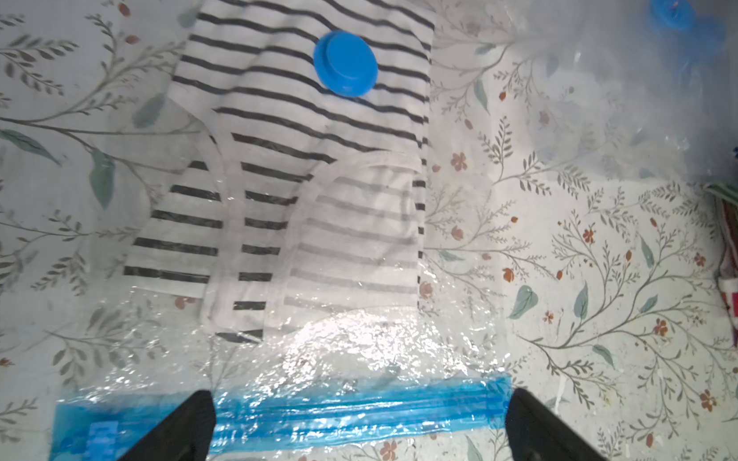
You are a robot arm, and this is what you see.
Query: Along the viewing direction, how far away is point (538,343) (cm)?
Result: About 25.4 cm.
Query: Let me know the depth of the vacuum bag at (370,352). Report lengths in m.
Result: About 0.218 m.
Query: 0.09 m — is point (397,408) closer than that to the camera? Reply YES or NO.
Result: NO.
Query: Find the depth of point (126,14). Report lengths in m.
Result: About 0.216 m.
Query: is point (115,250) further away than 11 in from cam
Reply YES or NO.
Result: NO.
